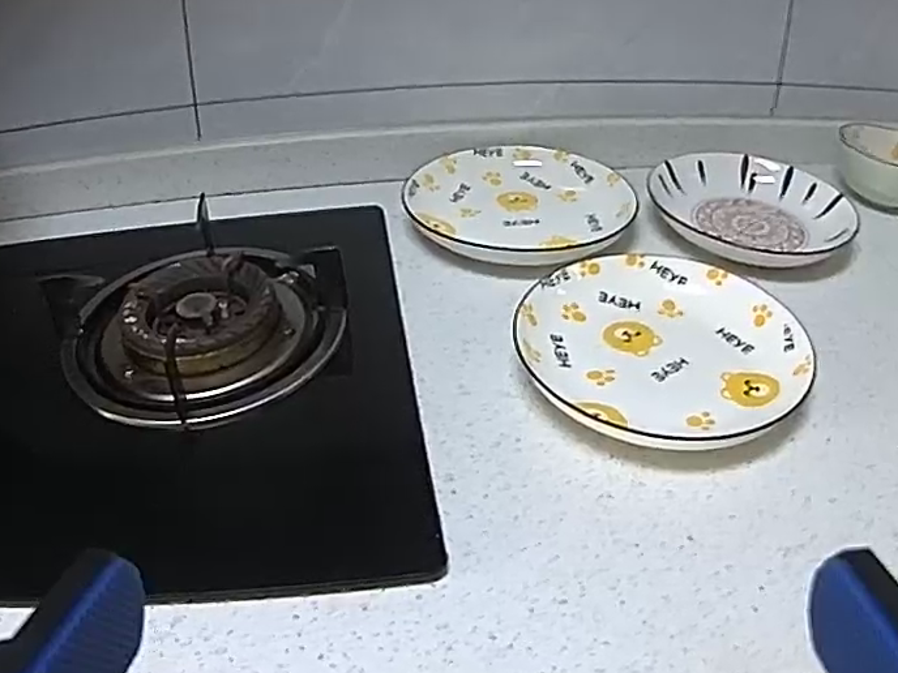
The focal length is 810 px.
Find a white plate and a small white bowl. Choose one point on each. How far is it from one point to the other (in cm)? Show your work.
White plate: at (659, 350), depth ≈ 60.2 cm
Small white bowl: at (892, 167), depth ≈ 77.9 cm
Offset in the image plane ≈ 36.2 cm
Depth offset = 77.9 - 60.2 = 17.7 cm
Distance = √(offset in the image plane² + depth offset²) = √(36.2² + 17.7²) = 40.3 cm
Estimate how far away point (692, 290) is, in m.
0.652
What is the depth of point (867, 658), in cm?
9.8
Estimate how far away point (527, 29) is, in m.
0.772
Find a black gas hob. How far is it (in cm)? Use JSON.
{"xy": [35, 403], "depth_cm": 51.7}
